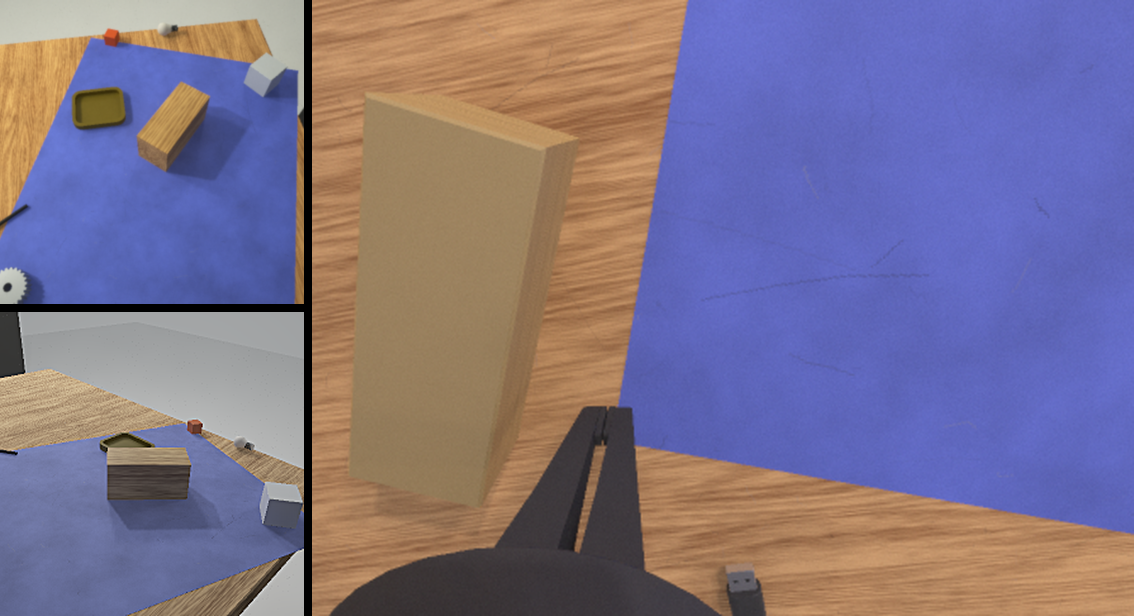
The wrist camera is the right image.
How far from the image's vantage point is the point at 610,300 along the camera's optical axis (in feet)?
0.586

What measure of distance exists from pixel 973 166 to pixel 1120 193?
4.8cm

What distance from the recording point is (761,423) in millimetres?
201

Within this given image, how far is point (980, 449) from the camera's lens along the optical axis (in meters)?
0.210

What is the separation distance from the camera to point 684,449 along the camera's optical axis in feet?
0.666

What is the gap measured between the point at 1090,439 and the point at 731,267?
15.7cm

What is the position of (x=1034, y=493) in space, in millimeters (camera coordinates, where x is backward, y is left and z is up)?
(-220, -126, -77)

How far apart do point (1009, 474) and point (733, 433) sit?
4.45 inches

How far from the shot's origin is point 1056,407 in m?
0.204

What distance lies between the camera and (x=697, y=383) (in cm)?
19.2

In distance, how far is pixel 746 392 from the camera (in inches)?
7.67

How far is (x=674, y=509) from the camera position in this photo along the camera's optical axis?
0.215 meters

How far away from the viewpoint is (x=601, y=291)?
17.7cm

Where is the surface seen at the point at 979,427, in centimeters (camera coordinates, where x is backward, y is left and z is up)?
(-20.6, -9.7, -4.7)

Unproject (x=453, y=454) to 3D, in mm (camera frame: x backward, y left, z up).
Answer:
(-150, 85, -46)
